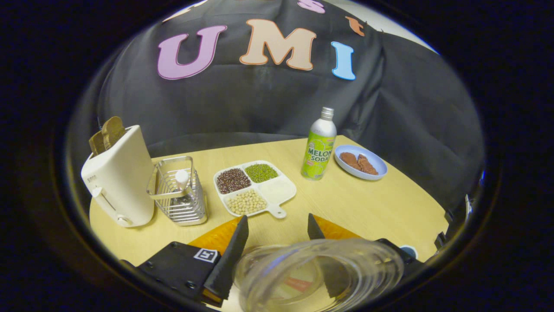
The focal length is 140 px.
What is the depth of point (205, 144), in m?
0.56
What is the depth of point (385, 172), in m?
0.35
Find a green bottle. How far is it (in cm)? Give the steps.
Position in the image: (322, 135)
Endpoints: (307, 140), (333, 146)
Apparent size = √((333 − 307)² + (146 − 140)²) = 27 px
Physical size ≈ 5.6 cm
Depth = focal length × physical size ÷ apparent size = 140 × 5.6 ÷ 27 = 29.0 cm
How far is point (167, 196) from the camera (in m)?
0.13
